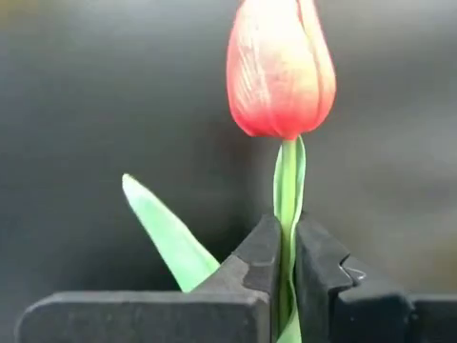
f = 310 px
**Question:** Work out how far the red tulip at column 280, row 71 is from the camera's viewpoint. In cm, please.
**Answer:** About 9.1 centimeters

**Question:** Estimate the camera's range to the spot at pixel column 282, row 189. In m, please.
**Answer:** About 0.103 meters

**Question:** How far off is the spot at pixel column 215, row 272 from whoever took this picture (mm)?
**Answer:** About 65 millimeters

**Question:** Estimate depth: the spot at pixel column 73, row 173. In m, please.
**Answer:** About 0.130 meters

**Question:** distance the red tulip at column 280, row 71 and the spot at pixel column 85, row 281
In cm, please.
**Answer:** About 10.6 centimeters

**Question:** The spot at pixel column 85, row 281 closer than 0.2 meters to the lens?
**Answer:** Yes

